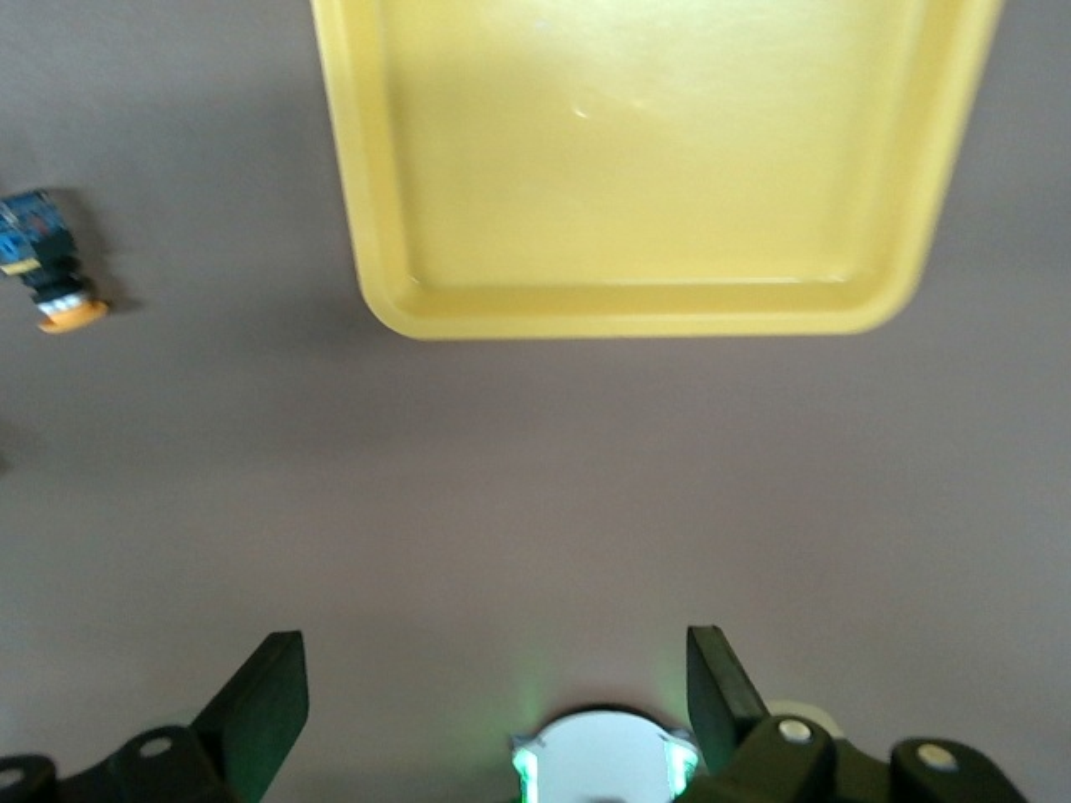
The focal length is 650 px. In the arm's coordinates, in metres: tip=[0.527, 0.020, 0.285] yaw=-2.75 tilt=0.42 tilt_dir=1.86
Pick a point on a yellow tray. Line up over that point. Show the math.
Yellow tray: at (645, 168)
Spot straight below the gripper: (537, 268)
Error right in the image ~ 0.063 m
Error up in the image ~ 0.062 m
Image right, in the arm's axes = (cos(yaw), sin(yaw)) = (cos(-2.75), sin(-2.75)) = (-0.924, -0.382)
Image up, in the arm's axes = (-sin(yaw), cos(yaw)) = (0.382, -0.924)
Move = error right * image right + error up * image up = 0.063 * (-0.924, -0.382) + 0.062 * (0.382, -0.924) = (-0.035, -0.081) m
Target = tip + move = (0.527, 0.020) + (-0.035, -0.081) = (0.492, -0.061) m
Distance to move = sqrt((-0.035)**2 + (-0.081)**2) = 0.088 m
Already lined up (within 0.02 m)? 0.088 >= 0.02, so no
